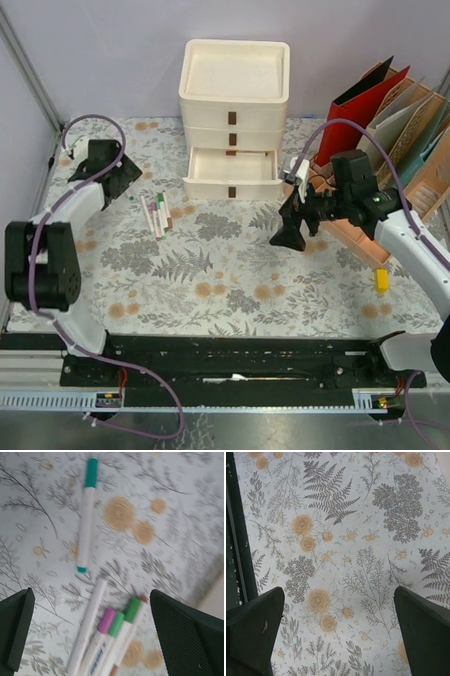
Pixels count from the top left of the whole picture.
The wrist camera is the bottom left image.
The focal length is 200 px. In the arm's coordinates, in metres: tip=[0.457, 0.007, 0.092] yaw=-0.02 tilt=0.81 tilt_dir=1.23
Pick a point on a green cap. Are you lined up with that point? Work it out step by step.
Green cap: at (91, 474)
Going straight down, the gripper lands at: (68, 574)
Offset right in the image ≈ 0.024 m
Offset up in the image ≈ 0.108 m
Image right, in the arm's axes = (cos(yaw), sin(yaw)) = (cos(-0.02), sin(-0.02)) = (1.000, -0.020)
Image up, in the arm's axes = (-sin(yaw), cos(yaw)) = (0.020, 1.000)
Move = offset right * image right + offset up * image up = 0.024 * (1.000, -0.020) + 0.108 * (0.020, 1.000) = (0.026, 0.108) m
Goal = tip + move = (0.457, 0.007) + (0.026, 0.108) = (0.483, 0.115) m
Length of the move = sqrt(0.026^2 + 0.108^2) = 0.111 m
Lined up (within 0.02 m)? 0.111 >= 0.02, so no
